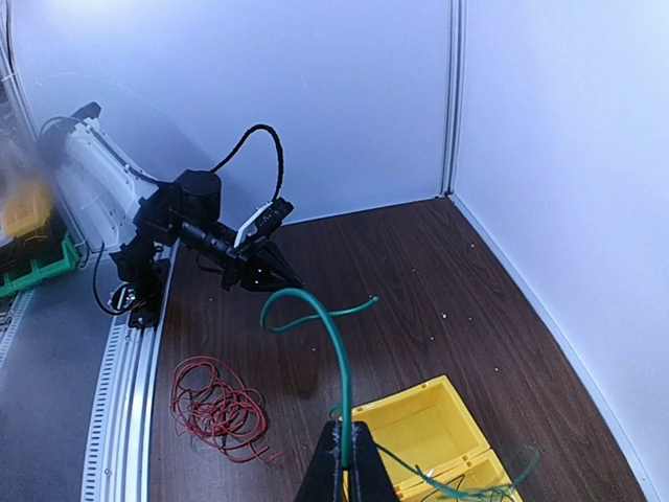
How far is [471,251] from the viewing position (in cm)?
73.5

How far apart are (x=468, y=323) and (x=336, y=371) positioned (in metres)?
0.247

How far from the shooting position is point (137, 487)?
0.383 m

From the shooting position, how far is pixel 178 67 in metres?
0.614

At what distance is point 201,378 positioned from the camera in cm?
54.0

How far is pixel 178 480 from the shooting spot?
0.401 meters

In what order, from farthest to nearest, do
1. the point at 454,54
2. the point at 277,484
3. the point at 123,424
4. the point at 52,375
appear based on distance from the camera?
the point at 454,54 > the point at 52,375 > the point at 123,424 > the point at 277,484

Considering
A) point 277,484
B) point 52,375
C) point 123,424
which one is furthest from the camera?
point 52,375

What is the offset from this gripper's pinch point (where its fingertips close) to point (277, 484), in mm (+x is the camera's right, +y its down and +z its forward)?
(-86, 265, 312)

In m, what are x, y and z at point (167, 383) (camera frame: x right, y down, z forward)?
(-0.294, 0.230, 0.530)

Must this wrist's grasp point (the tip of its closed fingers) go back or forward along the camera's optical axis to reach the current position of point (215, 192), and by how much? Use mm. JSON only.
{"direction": "forward", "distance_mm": 369}

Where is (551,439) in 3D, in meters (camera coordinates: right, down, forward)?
(0.313, 0.282, 0.407)

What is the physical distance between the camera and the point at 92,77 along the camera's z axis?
1.857 ft

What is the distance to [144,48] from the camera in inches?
22.32

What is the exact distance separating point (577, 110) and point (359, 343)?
518 millimetres

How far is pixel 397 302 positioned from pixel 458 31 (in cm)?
60.9

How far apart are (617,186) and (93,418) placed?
907mm

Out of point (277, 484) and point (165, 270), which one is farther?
point (165, 270)

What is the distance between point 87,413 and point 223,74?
0.707 m

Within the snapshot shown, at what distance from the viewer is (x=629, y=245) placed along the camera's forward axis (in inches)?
15.00

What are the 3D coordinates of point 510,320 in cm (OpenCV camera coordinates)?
(31.0, 13.0, 58.5)

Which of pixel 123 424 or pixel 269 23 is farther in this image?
pixel 269 23

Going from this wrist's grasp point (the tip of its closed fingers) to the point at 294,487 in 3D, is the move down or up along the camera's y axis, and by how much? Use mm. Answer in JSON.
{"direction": "down", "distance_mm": 267}

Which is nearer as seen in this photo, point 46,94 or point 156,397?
point 156,397

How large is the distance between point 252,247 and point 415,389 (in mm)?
290

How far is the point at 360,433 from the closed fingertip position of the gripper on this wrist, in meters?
0.013

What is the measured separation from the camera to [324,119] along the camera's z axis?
0.766 meters
